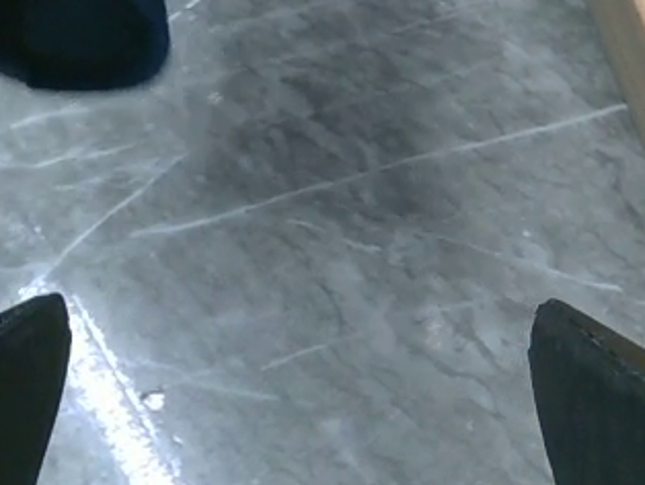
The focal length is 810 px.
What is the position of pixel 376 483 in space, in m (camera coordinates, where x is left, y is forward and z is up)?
(-0.022, 0.334, -0.099)

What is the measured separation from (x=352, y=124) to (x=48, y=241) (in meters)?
0.160

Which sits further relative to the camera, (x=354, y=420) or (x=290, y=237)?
(x=290, y=237)

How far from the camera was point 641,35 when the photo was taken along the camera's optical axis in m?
0.339

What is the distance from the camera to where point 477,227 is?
367 mm

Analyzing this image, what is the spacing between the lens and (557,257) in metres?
0.356

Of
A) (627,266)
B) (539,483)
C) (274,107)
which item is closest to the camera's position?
(539,483)

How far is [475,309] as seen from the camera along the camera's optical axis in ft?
1.160

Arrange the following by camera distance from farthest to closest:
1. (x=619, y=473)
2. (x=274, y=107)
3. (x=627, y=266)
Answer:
1. (x=274, y=107)
2. (x=627, y=266)
3. (x=619, y=473)

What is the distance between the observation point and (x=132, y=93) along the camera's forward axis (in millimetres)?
420

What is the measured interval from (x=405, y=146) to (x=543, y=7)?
104mm

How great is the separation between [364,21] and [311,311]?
6.16 inches

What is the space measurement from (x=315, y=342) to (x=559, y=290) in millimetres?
109

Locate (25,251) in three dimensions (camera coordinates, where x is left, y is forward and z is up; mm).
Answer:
(146, 396, -4)

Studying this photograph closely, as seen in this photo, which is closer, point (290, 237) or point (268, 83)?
point (290, 237)

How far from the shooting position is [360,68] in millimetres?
406

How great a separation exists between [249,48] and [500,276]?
0.578ft

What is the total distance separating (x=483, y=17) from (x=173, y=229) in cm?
18.8

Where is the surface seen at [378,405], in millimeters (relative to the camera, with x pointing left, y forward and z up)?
(-24, 345, -69)

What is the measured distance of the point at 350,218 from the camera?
377 millimetres

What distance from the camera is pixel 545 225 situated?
0.363m

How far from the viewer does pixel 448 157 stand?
381mm
